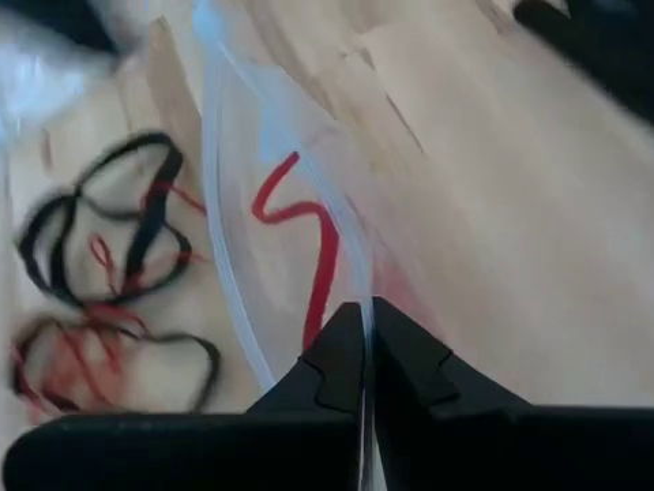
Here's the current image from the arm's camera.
(1) Checking: how far is point (277, 344) from my camera right now?
1: 5 cm
2: 25 cm
3: 55 cm
4: 12 cm
Solution: 2
(2) Let me know the depth of point (251, 258).
1: 17 cm
2: 28 cm
3: 10 cm
Solution: 2
(3) In this photo, does point (172, 460) lie less than 2 cm from the point the shot was taken from?
1: Yes
2: No
Solution: 2
(4) Camera distance of point (173, 209)?
1: 8 cm
2: 16 cm
3: 60 cm
4: 31 cm
Solution: 4
(5) Checking: how far is point (277, 344) from point (172, 460)?
1: 22 cm
2: 44 cm
Solution: 1
(6) Could you estimate how far point (130, 139) is from the camera?
1: 19 cm
2: 11 cm
3: 35 cm
Solution: 3
(7) So how far away from us is point (593, 321) in this picture?
1: 45 cm
2: 21 cm
Solution: 2
(8) is the camera less than 10 cm away from point (339, 362)
1: No
2: Yes
Solution: 2
